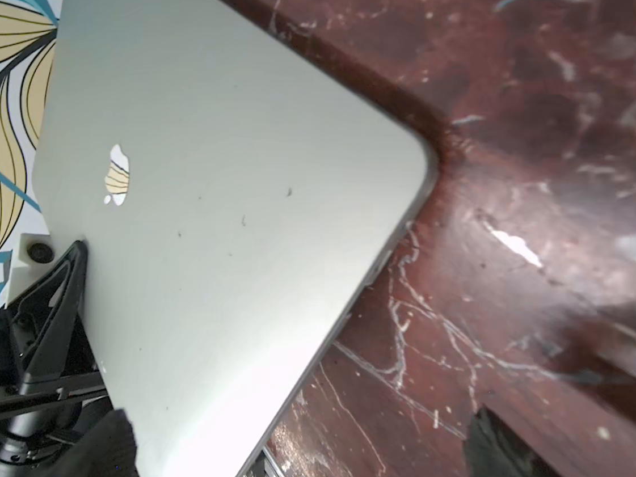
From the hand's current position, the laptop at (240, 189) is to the left.
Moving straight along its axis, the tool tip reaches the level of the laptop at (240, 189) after 0.07 m.
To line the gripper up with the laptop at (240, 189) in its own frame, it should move 0.02 m left and 0.03 m up.
